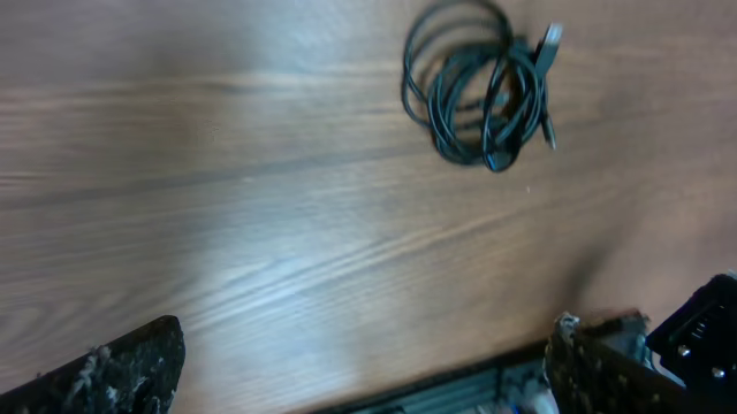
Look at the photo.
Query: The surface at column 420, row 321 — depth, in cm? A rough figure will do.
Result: 43 cm.
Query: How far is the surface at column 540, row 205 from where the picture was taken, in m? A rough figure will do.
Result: 0.42 m.
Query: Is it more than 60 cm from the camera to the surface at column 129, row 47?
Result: No.
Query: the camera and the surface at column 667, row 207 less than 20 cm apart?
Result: No.
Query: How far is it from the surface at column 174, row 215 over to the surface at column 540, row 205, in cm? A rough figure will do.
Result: 37 cm.
